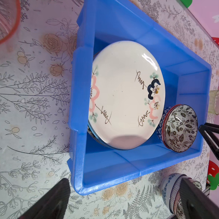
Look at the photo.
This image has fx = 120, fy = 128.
distance from fingertips to the cream floral plate at pixel [124, 90] (meters):
0.188
